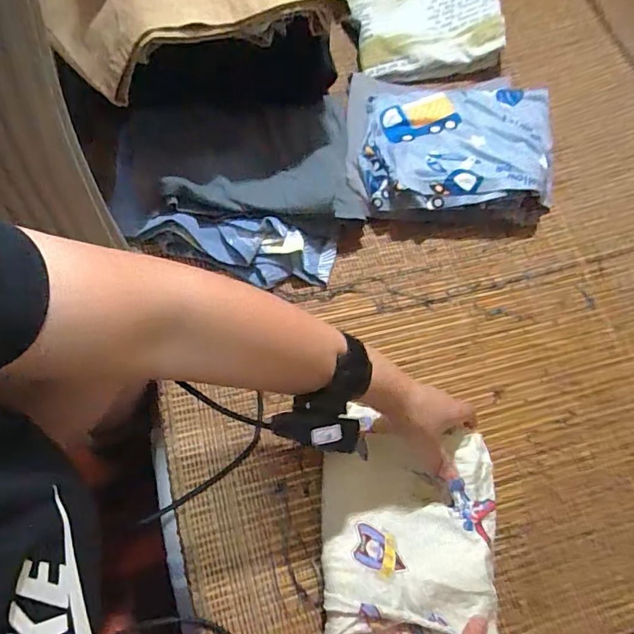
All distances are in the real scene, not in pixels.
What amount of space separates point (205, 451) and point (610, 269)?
531 mm

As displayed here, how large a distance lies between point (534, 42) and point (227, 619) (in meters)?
0.853

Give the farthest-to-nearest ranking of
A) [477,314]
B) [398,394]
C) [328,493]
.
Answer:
[477,314], [328,493], [398,394]

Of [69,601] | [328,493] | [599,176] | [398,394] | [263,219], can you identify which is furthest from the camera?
[599,176]

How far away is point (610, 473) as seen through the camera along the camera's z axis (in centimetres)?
50.7

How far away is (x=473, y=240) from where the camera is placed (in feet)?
1.990

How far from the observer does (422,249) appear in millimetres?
593

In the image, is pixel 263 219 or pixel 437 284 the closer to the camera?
pixel 263 219

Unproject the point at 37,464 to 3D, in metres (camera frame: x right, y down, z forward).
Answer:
(-0.151, 0.080, 0.244)

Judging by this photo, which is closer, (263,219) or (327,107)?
(263,219)

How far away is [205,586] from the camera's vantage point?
0.399 metres

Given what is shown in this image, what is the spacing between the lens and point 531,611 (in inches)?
17.79

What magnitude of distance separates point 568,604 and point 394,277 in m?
0.386

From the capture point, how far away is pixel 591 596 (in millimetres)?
465

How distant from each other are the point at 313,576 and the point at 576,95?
2.361 feet

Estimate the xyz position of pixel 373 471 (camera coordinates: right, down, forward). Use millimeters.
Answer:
(56, 157, 467)

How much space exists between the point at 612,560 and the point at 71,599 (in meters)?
0.504

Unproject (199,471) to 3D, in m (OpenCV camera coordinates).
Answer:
(-0.113, 0.149, 0.439)

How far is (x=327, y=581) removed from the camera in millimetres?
405

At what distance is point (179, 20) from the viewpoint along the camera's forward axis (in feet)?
1.339

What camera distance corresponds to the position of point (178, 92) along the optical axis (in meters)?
0.596

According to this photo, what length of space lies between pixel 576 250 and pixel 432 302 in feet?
0.672

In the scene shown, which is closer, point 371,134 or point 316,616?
point 316,616
